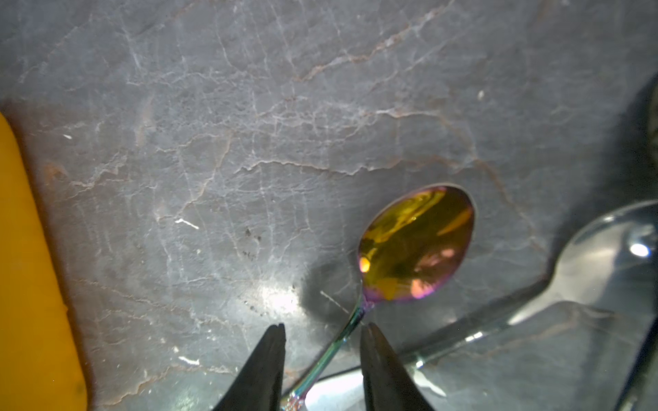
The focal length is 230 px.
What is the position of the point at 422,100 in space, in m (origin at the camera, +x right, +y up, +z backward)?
(0.040, 0.039, -0.091)

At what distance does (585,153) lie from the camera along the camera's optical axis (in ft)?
0.266

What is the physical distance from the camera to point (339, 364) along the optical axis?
0.110m

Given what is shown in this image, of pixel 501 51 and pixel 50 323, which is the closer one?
pixel 501 51

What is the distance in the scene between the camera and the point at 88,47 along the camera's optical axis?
0.125 m

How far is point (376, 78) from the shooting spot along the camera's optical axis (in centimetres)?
9.4

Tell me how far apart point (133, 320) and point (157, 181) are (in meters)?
0.081

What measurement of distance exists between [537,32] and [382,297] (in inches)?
4.21

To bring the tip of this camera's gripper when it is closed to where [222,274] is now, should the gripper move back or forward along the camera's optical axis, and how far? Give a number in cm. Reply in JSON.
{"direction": "forward", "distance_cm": 2.5}

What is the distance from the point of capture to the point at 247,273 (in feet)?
0.383

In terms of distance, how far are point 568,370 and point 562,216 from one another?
0.185 ft

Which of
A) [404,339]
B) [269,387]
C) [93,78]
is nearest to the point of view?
[269,387]

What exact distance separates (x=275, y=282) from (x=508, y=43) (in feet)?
0.431

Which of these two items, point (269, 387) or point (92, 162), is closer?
point (269, 387)

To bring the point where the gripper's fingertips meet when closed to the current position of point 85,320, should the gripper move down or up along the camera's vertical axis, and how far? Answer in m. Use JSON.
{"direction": "down", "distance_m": 0.018}

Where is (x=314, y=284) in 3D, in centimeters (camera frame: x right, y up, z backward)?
(-0.4, -3.5, -10.9)

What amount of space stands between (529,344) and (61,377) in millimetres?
247

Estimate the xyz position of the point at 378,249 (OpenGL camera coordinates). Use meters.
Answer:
(0.022, -0.016, -0.090)

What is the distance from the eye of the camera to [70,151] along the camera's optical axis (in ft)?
0.444

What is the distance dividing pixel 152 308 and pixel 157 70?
0.121 meters

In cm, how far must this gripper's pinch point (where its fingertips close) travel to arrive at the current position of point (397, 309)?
3.4

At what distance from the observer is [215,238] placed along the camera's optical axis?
0.391 ft

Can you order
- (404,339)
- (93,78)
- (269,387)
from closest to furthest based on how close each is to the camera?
(269,387), (404,339), (93,78)

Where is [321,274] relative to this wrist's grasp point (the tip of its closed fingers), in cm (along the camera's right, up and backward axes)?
(-0.1, 2.0, -1.3)

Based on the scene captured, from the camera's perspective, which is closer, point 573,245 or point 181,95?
point 573,245

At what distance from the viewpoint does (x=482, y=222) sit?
91mm

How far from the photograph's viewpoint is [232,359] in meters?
0.124
